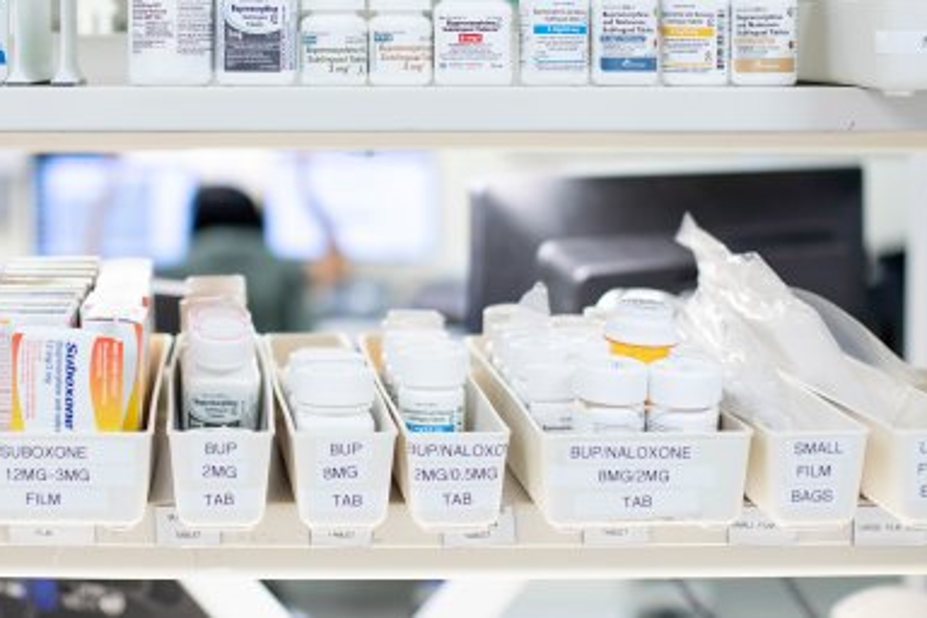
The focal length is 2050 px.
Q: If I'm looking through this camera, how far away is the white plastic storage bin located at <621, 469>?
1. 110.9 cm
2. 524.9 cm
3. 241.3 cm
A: 1
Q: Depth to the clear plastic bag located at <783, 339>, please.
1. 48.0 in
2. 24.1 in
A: 1
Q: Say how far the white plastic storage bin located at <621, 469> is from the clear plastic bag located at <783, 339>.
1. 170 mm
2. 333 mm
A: 1
